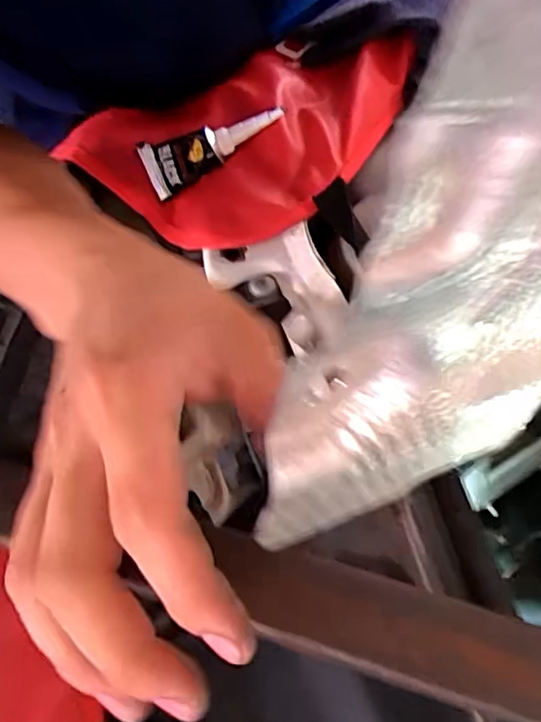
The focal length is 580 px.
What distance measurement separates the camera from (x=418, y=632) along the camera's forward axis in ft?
0.624

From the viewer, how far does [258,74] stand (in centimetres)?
45.8

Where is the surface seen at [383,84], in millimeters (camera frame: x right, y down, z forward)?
(83, -203, 423)

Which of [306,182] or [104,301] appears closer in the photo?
[104,301]

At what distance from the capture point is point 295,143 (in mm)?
422

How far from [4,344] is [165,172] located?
0.564ft

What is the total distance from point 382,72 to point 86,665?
0.423 m

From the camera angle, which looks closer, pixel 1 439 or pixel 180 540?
pixel 180 540

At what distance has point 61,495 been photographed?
15.6 centimetres

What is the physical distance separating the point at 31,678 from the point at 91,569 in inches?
5.25

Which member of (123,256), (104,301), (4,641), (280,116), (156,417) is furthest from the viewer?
(280,116)

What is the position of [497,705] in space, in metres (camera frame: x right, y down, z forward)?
(0.070, 0.106, 0.177)

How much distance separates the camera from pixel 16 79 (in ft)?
1.513

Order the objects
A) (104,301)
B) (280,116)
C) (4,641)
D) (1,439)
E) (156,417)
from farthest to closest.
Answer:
(280,116), (1,439), (4,641), (104,301), (156,417)

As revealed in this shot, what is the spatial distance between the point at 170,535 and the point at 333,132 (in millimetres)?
346

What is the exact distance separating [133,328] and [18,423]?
0.235 m

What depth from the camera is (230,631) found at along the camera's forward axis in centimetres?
13.8

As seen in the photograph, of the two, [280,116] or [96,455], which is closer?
[96,455]

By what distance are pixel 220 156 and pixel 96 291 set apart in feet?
0.862

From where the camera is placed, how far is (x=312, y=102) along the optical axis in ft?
1.473

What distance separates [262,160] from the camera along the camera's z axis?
0.426 m

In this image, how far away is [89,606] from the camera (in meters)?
0.141

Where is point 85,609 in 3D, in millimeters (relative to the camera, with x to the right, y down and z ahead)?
(-45, 61, 141)
